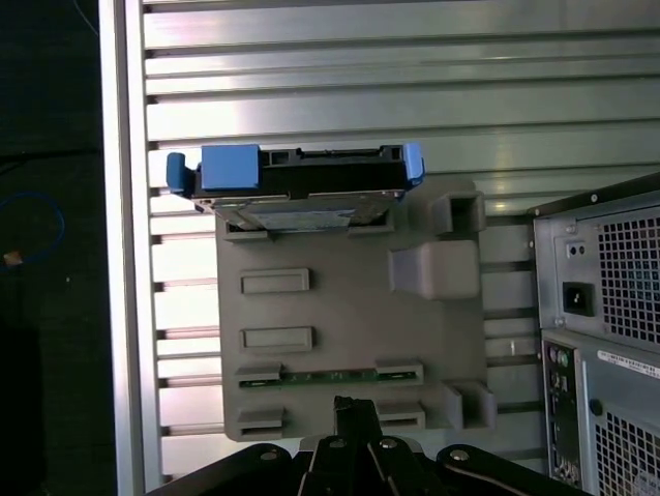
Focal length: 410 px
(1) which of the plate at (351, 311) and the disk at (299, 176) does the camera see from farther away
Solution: plate
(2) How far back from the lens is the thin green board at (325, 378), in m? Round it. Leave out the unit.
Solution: 0.32
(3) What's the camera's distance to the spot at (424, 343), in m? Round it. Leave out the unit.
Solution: 0.34
